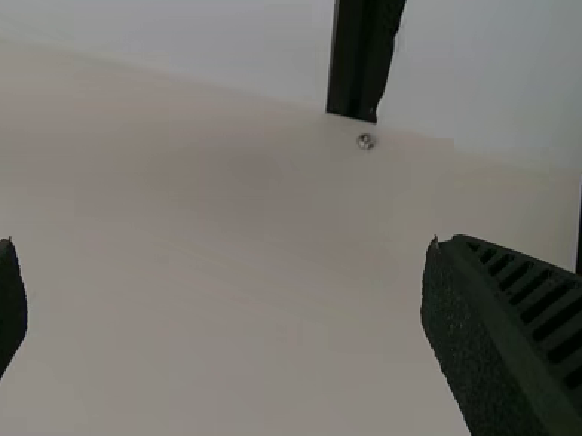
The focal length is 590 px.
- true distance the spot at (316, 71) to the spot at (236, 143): 0.080 m
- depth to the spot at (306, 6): 0.372 m
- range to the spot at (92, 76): 0.470 m
